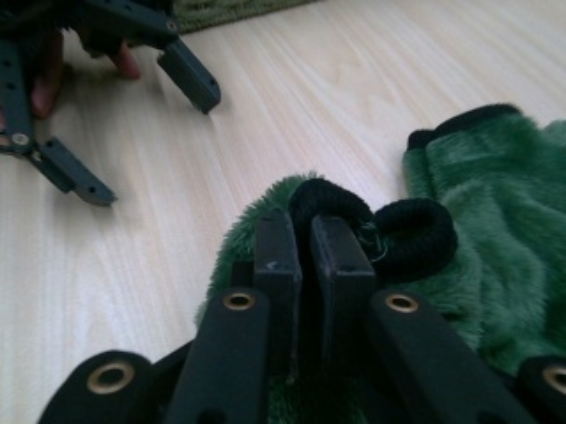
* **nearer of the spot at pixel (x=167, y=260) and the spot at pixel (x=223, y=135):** the spot at pixel (x=167, y=260)
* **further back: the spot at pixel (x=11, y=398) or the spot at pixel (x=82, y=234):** the spot at pixel (x=82, y=234)
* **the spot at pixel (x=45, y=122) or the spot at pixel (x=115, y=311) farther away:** the spot at pixel (x=45, y=122)
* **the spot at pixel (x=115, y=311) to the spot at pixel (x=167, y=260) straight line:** 32 millimeters
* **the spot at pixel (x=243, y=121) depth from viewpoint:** 232 millimeters
